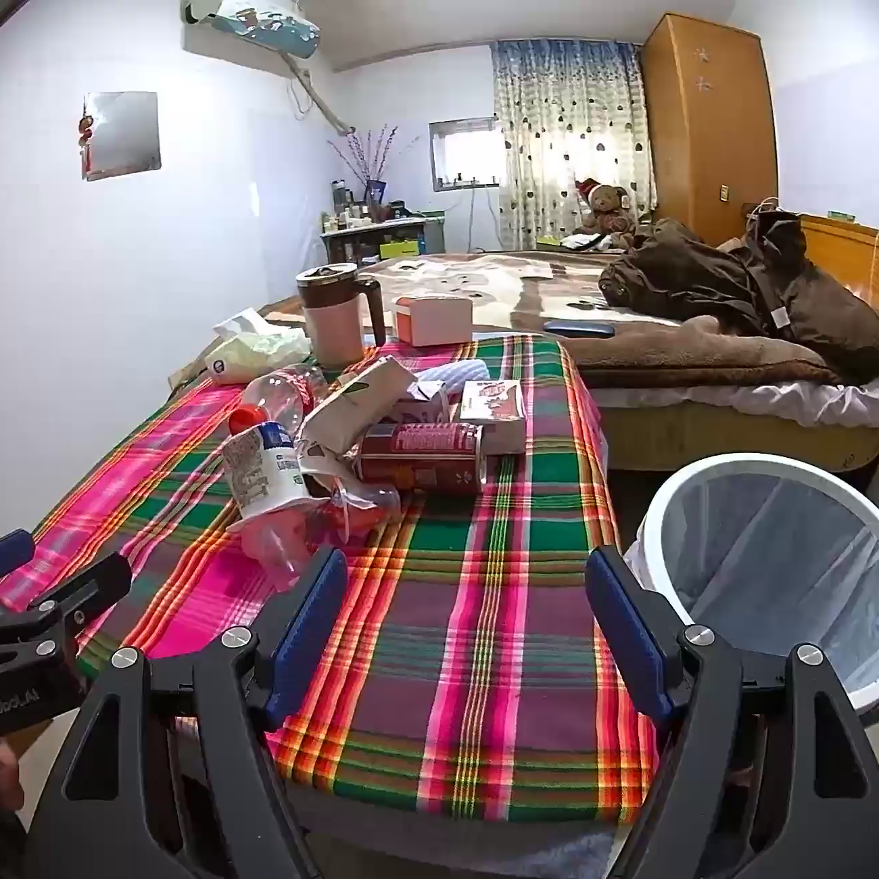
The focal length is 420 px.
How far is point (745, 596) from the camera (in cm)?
31.7
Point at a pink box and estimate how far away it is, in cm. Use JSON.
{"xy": [432, 318], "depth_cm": 54.5}
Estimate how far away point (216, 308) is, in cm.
155.0
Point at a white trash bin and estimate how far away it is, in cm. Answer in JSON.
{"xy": [767, 550], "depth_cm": 30.1}
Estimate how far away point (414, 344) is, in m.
0.551
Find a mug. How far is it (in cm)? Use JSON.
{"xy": [330, 291], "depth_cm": 48.9}
